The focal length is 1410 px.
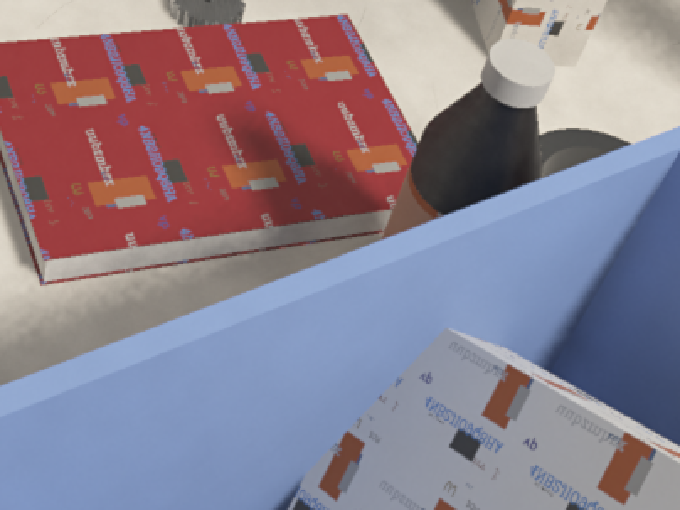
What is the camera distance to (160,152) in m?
0.765

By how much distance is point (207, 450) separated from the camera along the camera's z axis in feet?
1.663

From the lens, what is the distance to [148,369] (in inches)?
17.20

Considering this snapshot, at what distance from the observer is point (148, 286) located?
2.397 feet

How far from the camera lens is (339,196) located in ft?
2.542

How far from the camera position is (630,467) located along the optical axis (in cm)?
47.3

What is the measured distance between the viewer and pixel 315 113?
2.667 feet

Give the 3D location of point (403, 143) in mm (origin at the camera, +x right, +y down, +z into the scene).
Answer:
(36, -64, 814)

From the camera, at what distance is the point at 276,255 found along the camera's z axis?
765 millimetres

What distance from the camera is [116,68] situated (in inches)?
31.46
